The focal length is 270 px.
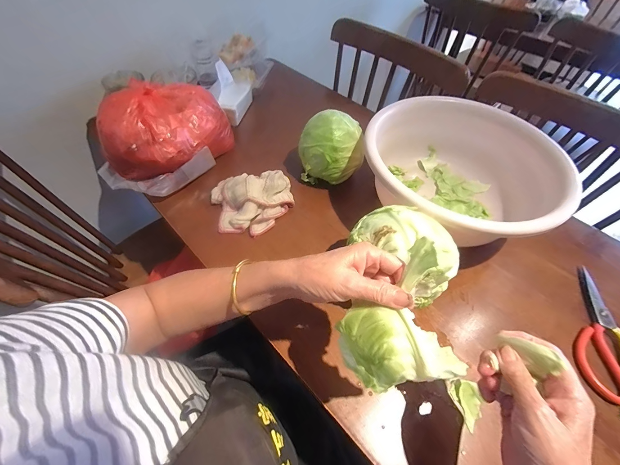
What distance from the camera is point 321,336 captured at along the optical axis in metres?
0.39

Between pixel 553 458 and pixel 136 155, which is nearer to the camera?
pixel 553 458

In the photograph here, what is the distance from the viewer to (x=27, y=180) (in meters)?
0.61

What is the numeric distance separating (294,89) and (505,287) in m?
0.76

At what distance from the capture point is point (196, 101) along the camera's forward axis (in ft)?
1.66

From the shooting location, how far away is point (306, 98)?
85.4cm

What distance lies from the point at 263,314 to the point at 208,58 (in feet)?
2.21

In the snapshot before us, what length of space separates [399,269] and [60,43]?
108.2cm

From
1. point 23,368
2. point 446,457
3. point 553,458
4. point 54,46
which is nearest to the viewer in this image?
point 23,368

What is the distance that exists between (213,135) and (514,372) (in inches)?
22.85

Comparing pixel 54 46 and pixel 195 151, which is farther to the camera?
pixel 54 46

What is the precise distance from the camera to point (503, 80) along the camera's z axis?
613mm

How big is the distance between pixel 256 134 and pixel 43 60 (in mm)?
717

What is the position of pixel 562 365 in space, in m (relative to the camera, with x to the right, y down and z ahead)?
(0.216, 0.114, 0.231)

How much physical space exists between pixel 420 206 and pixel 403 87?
1.883ft

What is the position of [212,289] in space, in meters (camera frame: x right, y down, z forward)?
(-0.112, 0.065, 0.305)

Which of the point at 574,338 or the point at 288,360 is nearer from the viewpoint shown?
the point at 288,360

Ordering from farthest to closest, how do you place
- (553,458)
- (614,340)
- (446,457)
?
(614,340) → (446,457) → (553,458)

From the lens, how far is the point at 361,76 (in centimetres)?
84.8

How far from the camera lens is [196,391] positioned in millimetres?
264

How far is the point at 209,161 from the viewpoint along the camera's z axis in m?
0.56

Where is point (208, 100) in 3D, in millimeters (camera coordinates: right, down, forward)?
(-205, -268, 538)

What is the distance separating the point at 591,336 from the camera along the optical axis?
400 millimetres
